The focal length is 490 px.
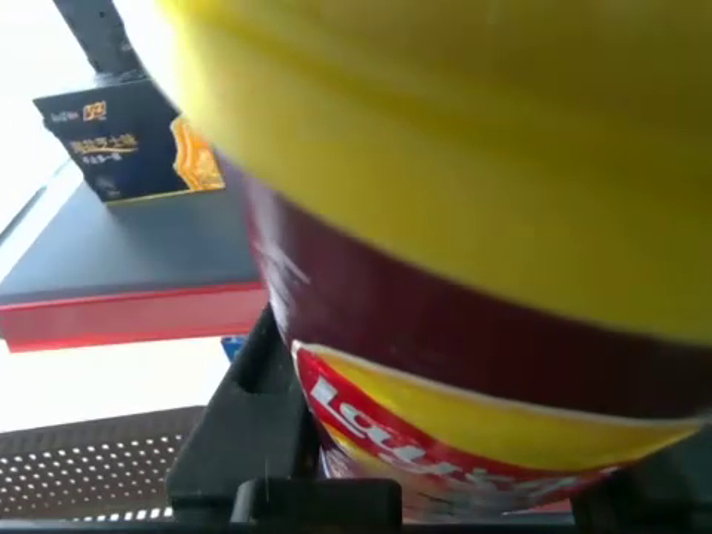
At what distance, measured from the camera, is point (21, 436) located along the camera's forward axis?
13.58 inches

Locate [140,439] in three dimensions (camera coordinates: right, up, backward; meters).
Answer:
(-0.144, -0.116, -0.339)

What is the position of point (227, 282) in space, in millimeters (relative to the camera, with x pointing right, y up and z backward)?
(-90, -11, -356)

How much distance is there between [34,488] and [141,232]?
0.198 metres

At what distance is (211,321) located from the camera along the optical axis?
36.7cm

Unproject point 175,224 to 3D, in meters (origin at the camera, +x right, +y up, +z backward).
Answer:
(-0.146, 0.035, -0.414)

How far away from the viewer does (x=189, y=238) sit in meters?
0.398

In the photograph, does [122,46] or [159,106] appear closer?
[159,106]

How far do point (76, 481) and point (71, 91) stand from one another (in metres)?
0.282

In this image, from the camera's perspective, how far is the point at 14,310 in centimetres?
37.9

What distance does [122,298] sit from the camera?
36.6cm

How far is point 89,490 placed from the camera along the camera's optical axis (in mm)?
360

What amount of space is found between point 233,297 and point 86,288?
0.114 m

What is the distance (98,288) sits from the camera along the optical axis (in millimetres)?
375

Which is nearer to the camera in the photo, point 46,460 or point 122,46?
point 46,460

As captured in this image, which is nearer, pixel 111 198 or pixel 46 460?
pixel 46 460

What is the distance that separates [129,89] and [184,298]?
0.528 ft

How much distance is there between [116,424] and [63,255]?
0.499 ft

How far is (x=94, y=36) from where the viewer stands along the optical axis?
514 millimetres

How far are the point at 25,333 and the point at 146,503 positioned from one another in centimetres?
15.6

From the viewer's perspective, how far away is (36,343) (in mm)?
390
